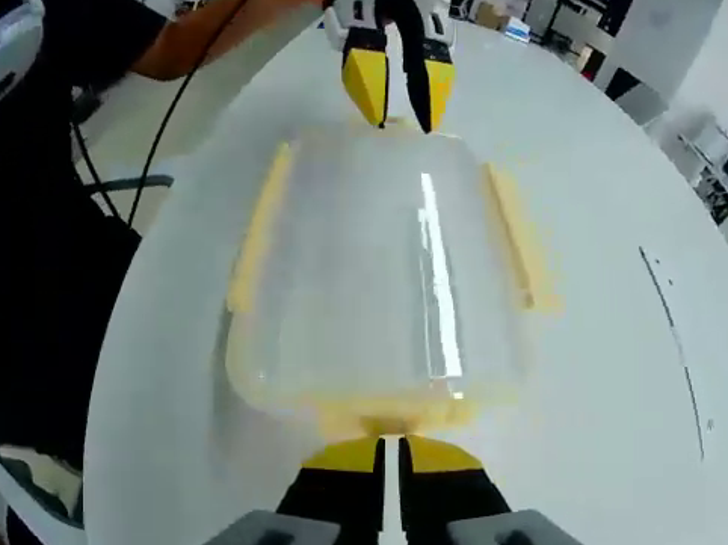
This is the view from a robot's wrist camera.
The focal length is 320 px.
- How far into the scene is the spot at pixel (293,113), counting from the camera? [cm] No need to be exact. Just the number.
= 38
- More than 42 cm between the camera and the spot at pixel (372,332)?
= no
- Camera distance of the spot at pixel (627,104)? [cm] No need to be exact. Just the number.
= 107
- Straight-line distance, the spot at pixel (627,104) to the spot at pixel (334,370)? [cm] No need to be exact. Just the number.
= 191
- How far from the spot at pixel (385,532) is the spot at pixel (616,190)? [cm] No need to be exact. Just the number.
= 56
- Need depth of the spot at pixel (616,190) from the camera. [cm] No need to be exact. Just the number.
= 39
- what is distance between the spot at pixel (293,113) and the spot at pixel (601,162)
[cm] No need to be exact. Just the number.
= 53
